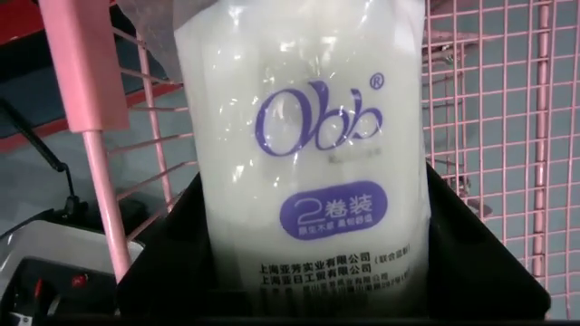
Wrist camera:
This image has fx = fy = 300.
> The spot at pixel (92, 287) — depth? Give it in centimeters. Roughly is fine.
The distance between the lens and the spot at pixel (92, 287) is 69 centimeters.
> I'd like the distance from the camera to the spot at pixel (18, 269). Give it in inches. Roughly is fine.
The z-distance from the camera to the spot at pixel (18, 269) is 27 inches.
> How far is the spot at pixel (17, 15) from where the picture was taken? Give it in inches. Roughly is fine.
The estimated depth of the spot at pixel (17, 15) from the camera is 13 inches.
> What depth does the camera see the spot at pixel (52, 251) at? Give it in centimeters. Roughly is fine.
The camera sees the spot at pixel (52, 251) at a depth of 67 centimeters.
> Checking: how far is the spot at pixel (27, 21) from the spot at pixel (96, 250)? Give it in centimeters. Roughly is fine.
A string stretched from the spot at pixel (27, 21) to the spot at pixel (96, 250) would measure 50 centimeters.
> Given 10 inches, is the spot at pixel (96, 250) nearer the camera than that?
No.
